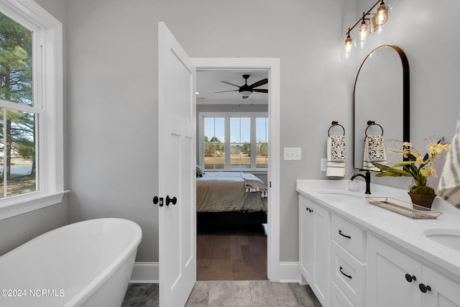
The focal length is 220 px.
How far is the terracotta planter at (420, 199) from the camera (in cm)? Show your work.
Edge pixels: (408, 193), (436, 195)
Physical size ~ 16.4 cm
Apparent size = sqrt((436 - 408)**2 + (195 - 193)**2) = 28 px
Distance = focal length * physical size / apparent size = 220 * 16.4 / 28 = 128.9 cm
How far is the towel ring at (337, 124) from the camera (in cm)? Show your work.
Edge pixels: (327, 131), (345, 131)
Physical size ~ 16.8 cm
Apparent size = 345 - 327 = 18 px
Distance = focal length * physical size / apparent size = 220 * 16.8 / 18 = 205.3 cm
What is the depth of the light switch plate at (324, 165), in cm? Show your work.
Edge pixels: (324, 158), (323, 171)
Physical size ~ 13.2 cm
Apparent size = sqrt((324 - 323)**2 + (171 - 158)**2) = 13 px
Distance = focal length * physical size / apparent size = 220 * 13.2 / 13 = 223.4 cm
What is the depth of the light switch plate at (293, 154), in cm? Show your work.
Edge pixels: (283, 154), (301, 154)
Physical size ~ 17.6 cm
Apparent size = 301 - 283 = 18 px
Distance = focal length * physical size / apparent size = 220 * 17.6 / 18 = 215.1 cm
